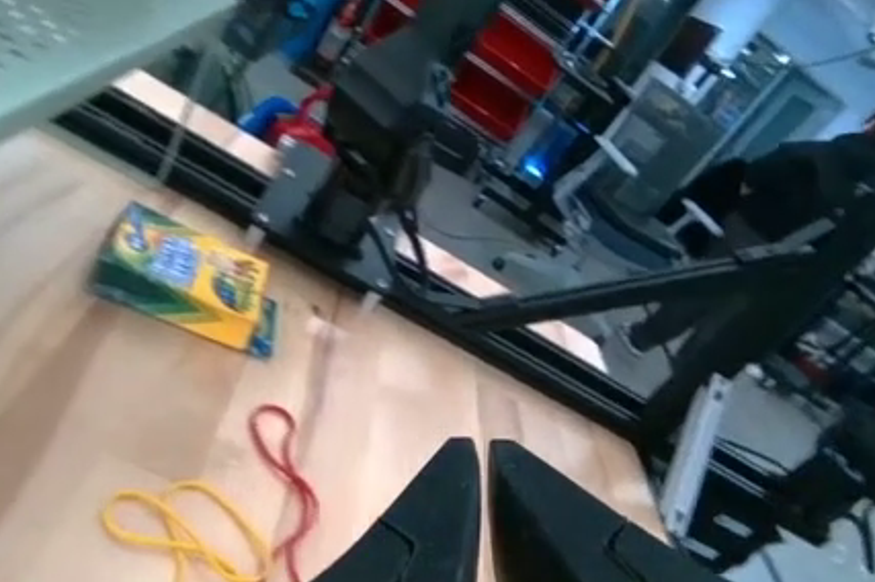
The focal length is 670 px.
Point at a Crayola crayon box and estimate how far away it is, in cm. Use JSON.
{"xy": [169, 271], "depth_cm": 40.6}
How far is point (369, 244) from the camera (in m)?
0.574
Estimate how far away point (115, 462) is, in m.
0.314
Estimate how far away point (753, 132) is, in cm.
401.4
